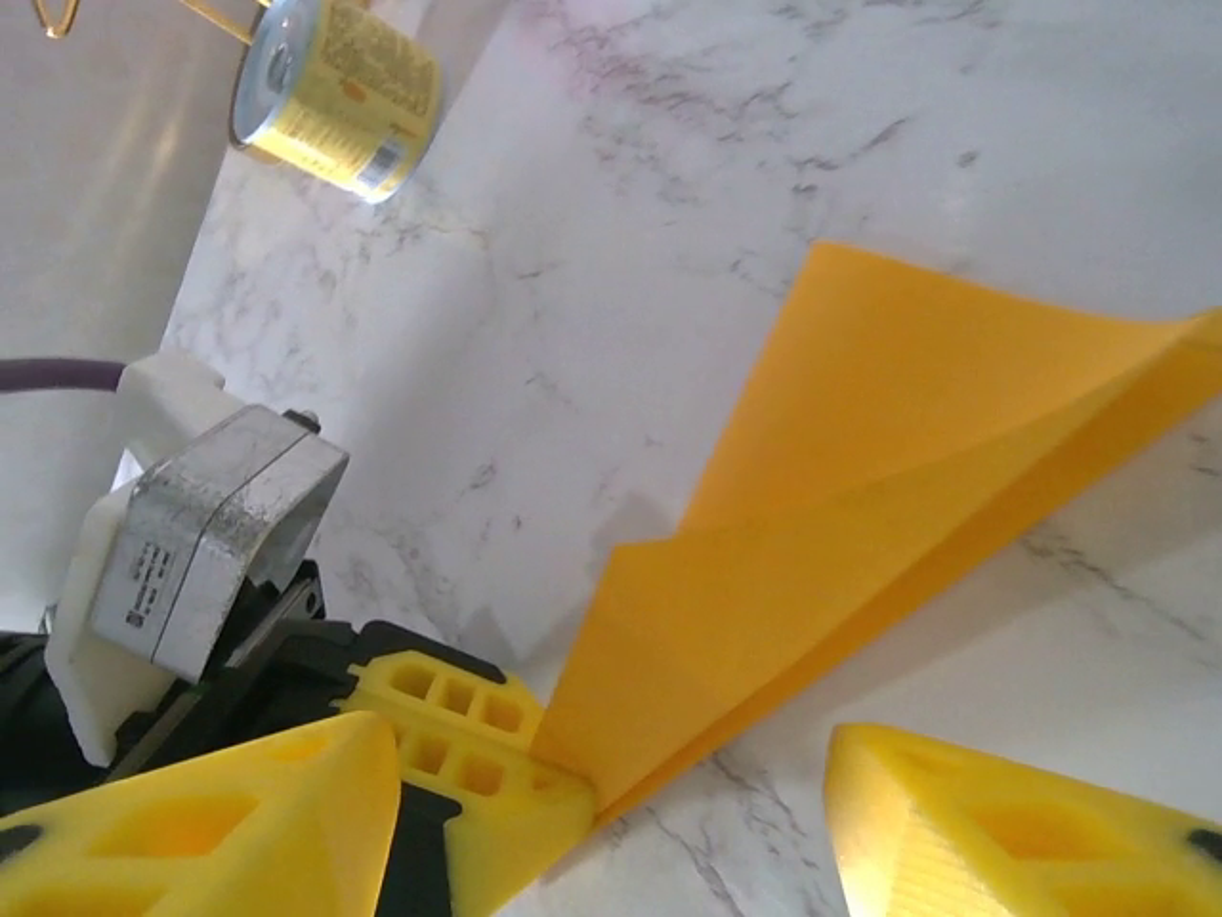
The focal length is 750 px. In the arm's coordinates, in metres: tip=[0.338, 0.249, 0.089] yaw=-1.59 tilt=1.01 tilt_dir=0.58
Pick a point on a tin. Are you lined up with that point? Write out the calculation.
Tin: at (337, 96)
Going straight down, the gripper lands at: (877, 748)
Error right in the image ~ -0.176 m
Error up in the image ~ 0.247 m
Image right, in the arm's axes = (cos(yaw), sin(yaw)) = (cos(-1.59), sin(-1.59)) = (-0.019, -1.000)
Image up, in the arm's axes = (-sin(yaw), cos(yaw)) = (1.000, -0.019)
Move = error right * image right + error up * image up = -0.176 * (-0.019, -1.000) + 0.247 * (1.000, -0.019) = (0.250, 0.171) m
New position = tip + move = (0.338, 0.249) + (0.250, 0.171) = (0.588, 0.420) m
Distance to move = sqrt(0.250**2 + 0.171**2) = 0.303 m
Lined up (within 0.02 m)? 0.303 >= 0.02, so no
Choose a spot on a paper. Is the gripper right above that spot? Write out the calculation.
Paper: at (923, 411)
Going straight down, the gripper lands at: (877, 748)
Error right in the image ~ 0.020 m
Error up in the image ~ 0.062 m
Image right, in the arm's axes = (cos(yaw), sin(yaw)) = (cos(-1.59), sin(-1.59)) = (-0.019, -1.000)
Image up, in the arm's axes = (-sin(yaw), cos(yaw)) = (1.000, -0.019)
Move = error right * image right + error up * image up = 0.020 * (-0.019, -1.000) + 0.062 * (1.000, -0.019) = (0.062, -0.021) m
New position = tip + move = (0.338, 0.249) + (0.062, -0.021) = (0.400, 0.228) m
Distance to move = sqrt(0.062**2 + (-0.021)**2) = 0.065 m
Lined up (within 0.02 m)? 0.065 >= 0.02, so no
